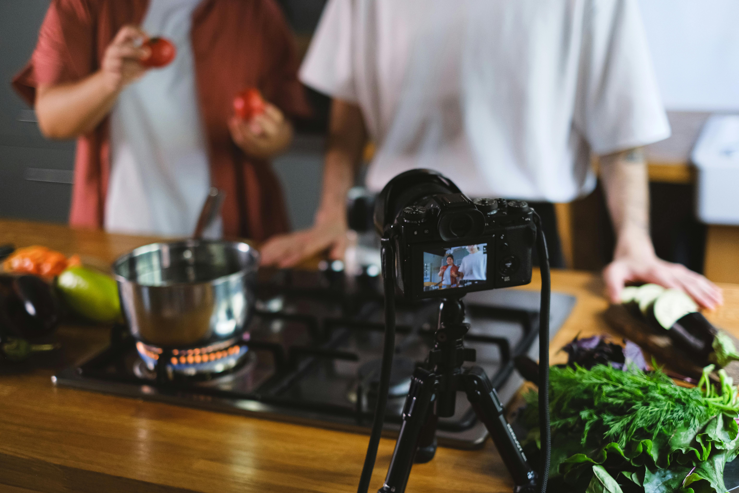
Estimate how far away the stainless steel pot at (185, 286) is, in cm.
77.6
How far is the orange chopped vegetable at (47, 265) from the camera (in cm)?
107.1
